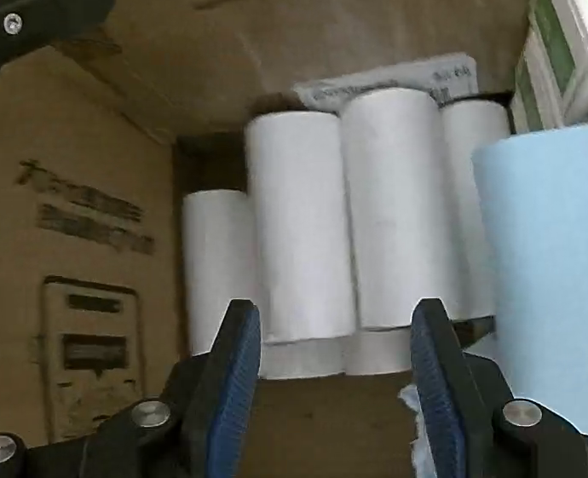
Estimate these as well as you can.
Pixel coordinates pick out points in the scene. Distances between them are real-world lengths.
[request] how far away is point x=186, y=377 from point x=451, y=386
[reply] 0.048 m
[request] how far away is point x=186, y=377 from the camera in this shot
[reply] 0.094 m
[request] camera to point x=231, y=362 distance pls
[reply] 0.097 m
[request] how far point x=231, y=362 from point x=192, y=381
[reply] 0.008 m
[request] What is the distance between the camera and point x=183, y=459?
[reply] 0.077 m
[request] In this picture, how far from the camera is point x=451, y=386?
[reply] 0.088 m
[request] Can you tell how far point x=227, y=348 is from the camera?
[reply] 0.100 m
